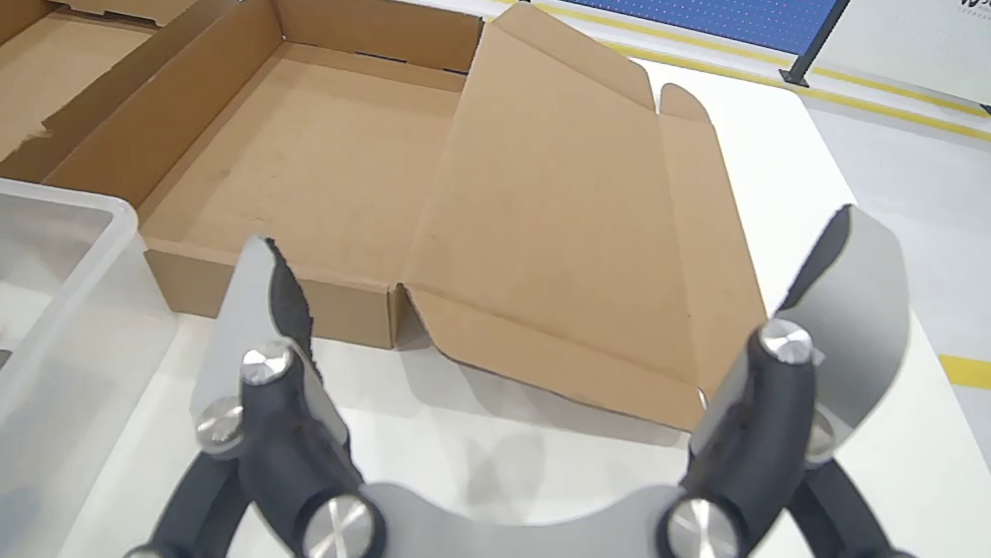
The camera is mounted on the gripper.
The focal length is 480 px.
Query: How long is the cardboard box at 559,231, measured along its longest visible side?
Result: Maybe 48.1 centimeters.
